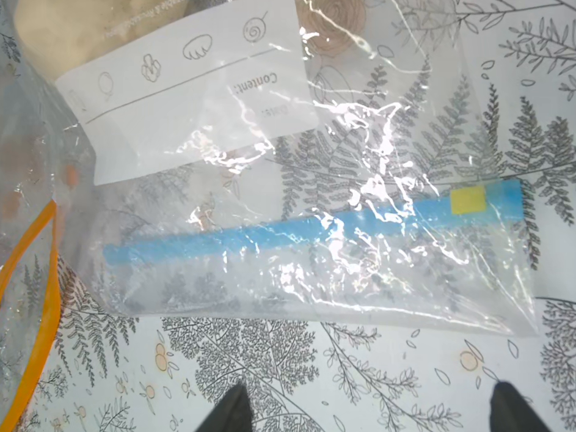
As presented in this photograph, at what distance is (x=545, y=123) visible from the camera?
0.448 ft

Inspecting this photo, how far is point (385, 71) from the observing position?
0.17m

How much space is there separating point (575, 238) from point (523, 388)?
60mm

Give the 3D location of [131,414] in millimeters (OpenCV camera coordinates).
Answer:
(-102, 124, 321)

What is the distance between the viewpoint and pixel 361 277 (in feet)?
0.64

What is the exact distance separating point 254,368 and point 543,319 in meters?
0.15

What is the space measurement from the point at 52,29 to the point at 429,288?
216mm

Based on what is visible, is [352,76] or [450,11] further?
[352,76]

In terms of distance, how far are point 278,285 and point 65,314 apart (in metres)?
0.22

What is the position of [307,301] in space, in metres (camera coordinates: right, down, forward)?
(0.012, 0.040, 0.215)

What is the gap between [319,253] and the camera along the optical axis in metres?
0.21

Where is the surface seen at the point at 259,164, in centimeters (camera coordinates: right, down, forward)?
(-1.3, -2.6, 22.6)

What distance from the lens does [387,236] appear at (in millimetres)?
183

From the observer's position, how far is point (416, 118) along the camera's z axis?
0.17 meters

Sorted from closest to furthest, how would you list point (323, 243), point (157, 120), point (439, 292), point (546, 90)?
point (546, 90) < point (439, 292) < point (323, 243) < point (157, 120)

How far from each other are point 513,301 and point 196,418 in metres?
0.21

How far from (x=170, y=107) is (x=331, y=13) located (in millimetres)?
96

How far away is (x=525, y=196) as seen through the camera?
0.474 feet

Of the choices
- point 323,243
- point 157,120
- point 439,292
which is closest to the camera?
point 439,292

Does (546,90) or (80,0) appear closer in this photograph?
(546,90)

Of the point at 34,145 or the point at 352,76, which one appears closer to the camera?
the point at 352,76

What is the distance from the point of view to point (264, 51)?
21.0 centimetres

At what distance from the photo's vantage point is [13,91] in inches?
15.04
